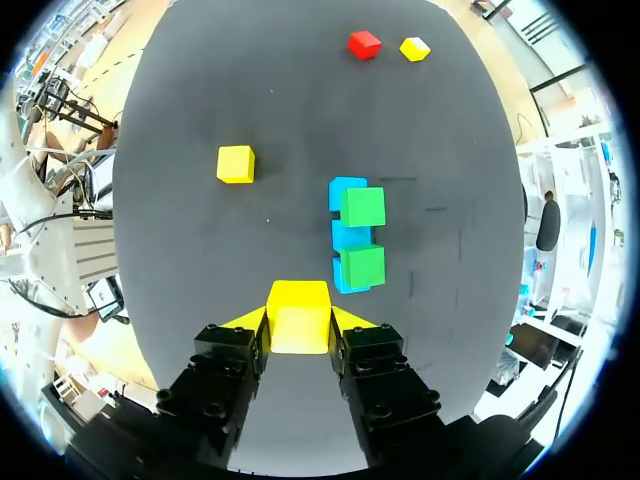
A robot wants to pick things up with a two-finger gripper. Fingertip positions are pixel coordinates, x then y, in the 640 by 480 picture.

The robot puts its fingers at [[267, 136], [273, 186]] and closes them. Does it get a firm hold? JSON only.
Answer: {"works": false, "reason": "misses"}

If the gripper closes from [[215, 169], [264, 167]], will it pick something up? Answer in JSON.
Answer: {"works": true}

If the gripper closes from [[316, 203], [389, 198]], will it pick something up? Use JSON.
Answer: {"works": true}

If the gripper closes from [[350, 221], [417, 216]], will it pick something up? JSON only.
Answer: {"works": false, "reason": "finger_hits_object"}

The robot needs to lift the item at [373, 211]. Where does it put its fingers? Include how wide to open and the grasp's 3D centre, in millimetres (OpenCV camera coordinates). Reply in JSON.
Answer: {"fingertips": [[349, 236], [354, 168]], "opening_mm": 62, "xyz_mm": [43, -27, 186]}

